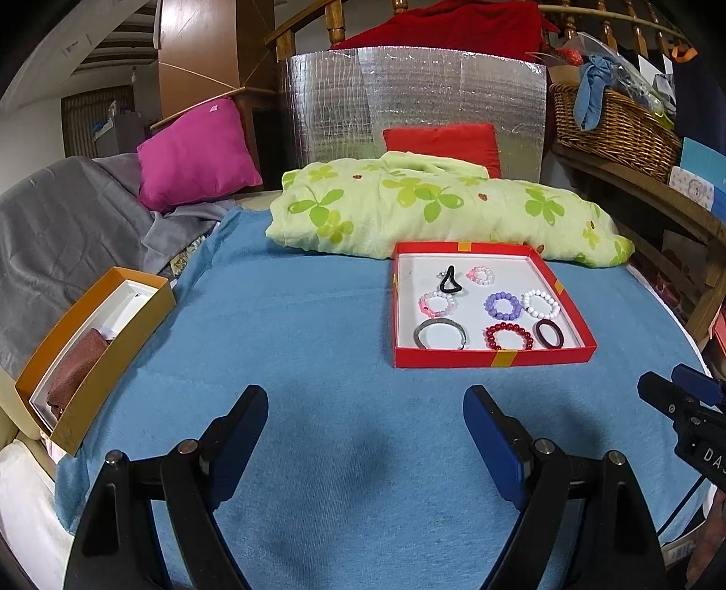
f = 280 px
I need to know which is nearer the camera, the point at (344, 146) or the point at (441, 376).
A: the point at (344, 146)
B: the point at (441, 376)
B
Need to know the nearer one: the point at (308, 333) or the point at (390, 505).
A: the point at (390, 505)
B: the point at (308, 333)
A
Tell me the distance from the camera to the point at (420, 306).
A: 58.5 centimetres
B: 16.7 centimetres
C: 38.5 centimetres
D: 25.4 centimetres
C
Estimate the distance from the camera to the point at (402, 143).
A: 91.5 centimetres
B: 57.6 centimetres
A
Report the depth value at the point at (262, 519).
A: 36.2 centimetres
B: 72.6 centimetres
C: 18.1 centimetres
C
Between the point at (344, 146) and the point at (262, 519), how far is it?
A: 160.6 centimetres
B: 319.5 centimetres
C: 226.5 centimetres
D: 113.8 centimetres
D
